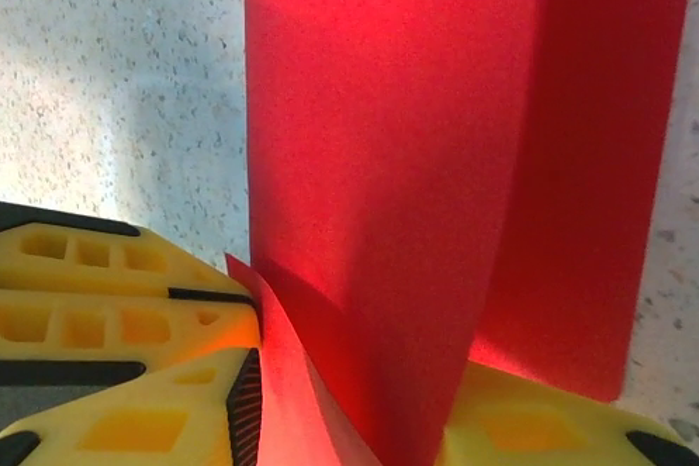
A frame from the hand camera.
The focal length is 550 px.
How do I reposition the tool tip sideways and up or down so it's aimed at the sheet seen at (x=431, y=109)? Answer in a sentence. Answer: Before approaching the sheet seen at (x=431, y=109), the arm must first move 1.5 centimeters right and 4.4 centimeters up.
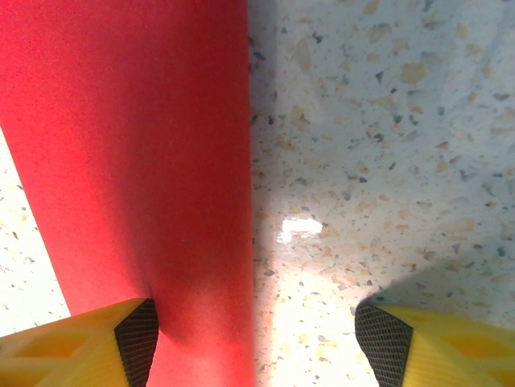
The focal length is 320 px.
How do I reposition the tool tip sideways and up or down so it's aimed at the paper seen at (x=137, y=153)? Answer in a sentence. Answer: Before approaching the paper, the arm must first move 3.4 centimeters left and 4.5 centimeters up.
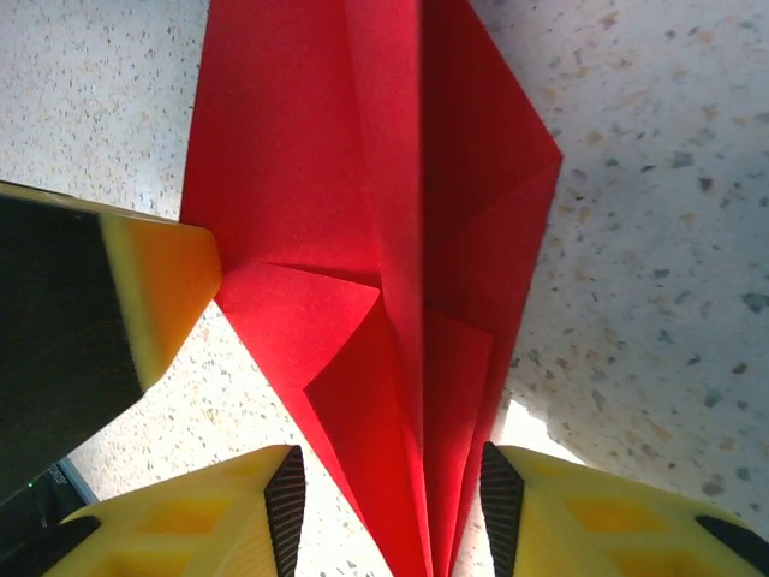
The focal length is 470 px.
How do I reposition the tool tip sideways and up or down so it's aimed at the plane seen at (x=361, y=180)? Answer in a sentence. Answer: Before approaching the plane, the arm must first move 0.8 centimeters left and 4.6 centimeters up.
